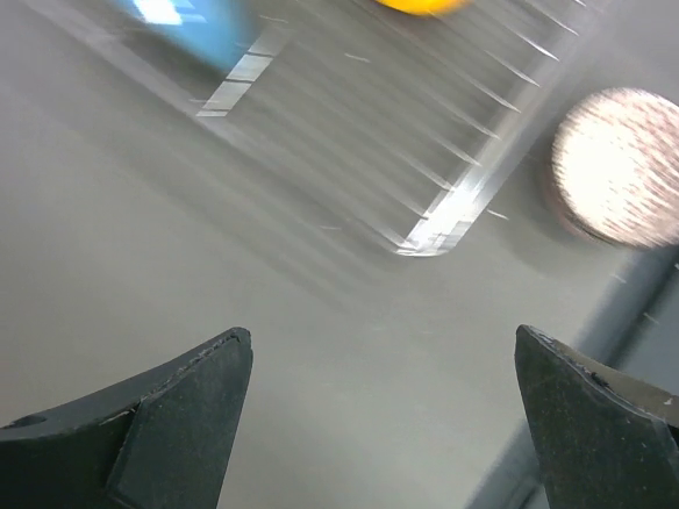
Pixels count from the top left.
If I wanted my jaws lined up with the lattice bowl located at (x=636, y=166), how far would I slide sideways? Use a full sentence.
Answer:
Taken left-right from the claw, the lattice bowl located at (x=636, y=166) is located 18.5 cm right.
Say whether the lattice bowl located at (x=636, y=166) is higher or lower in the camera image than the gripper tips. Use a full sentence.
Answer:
In the camera image, the lattice bowl located at (x=636, y=166) appears higher than the gripper tips.
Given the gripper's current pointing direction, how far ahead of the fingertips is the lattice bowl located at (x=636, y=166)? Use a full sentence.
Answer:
The approach-axis offset between the TCP and the lattice bowl located at (x=636, y=166) is 19.3 cm.
